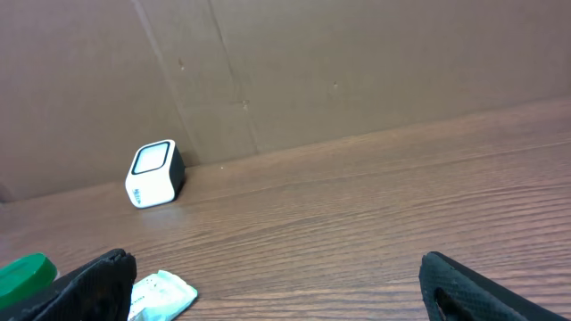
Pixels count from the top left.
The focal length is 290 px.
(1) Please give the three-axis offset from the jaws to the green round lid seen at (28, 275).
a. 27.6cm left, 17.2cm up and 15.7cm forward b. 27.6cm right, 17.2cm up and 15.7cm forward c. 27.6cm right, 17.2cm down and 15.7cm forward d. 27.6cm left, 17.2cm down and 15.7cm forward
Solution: d. 27.6cm left, 17.2cm down and 15.7cm forward
